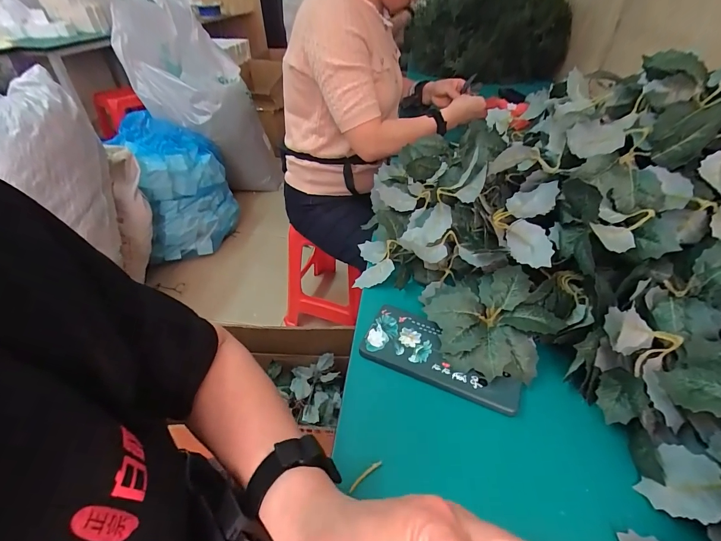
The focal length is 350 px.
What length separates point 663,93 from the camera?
360 mm

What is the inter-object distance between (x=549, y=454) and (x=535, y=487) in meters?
0.03

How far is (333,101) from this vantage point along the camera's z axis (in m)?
0.77

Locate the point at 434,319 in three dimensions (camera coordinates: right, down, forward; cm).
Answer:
(8.2, 5.4, 38.5)

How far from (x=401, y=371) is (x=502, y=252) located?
17.9 cm

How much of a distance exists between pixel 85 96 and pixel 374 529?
2.91m

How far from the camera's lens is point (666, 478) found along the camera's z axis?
0.27m

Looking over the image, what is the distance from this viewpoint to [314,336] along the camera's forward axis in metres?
0.95

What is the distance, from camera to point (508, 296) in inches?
14.93

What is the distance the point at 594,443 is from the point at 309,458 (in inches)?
10.19

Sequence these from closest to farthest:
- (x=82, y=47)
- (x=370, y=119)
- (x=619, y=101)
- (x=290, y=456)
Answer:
(x=290, y=456), (x=619, y=101), (x=370, y=119), (x=82, y=47)

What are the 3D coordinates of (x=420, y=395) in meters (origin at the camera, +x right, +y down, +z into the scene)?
(0.063, 0.130, 0.364)

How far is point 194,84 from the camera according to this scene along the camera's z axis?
1.84 m

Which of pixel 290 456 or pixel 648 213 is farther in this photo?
pixel 648 213

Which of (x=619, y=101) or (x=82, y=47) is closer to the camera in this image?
(x=619, y=101)

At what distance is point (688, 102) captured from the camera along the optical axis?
14.16 inches

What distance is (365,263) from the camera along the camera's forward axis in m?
0.50

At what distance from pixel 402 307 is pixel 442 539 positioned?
0.935 feet

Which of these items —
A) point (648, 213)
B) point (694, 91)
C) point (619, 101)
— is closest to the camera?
point (648, 213)

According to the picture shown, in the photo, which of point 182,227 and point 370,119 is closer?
point 370,119

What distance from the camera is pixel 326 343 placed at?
96.8cm

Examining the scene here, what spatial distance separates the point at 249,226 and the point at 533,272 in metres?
1.70

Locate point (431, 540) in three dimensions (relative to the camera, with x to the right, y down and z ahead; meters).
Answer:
(0.031, 0.118, 0.152)
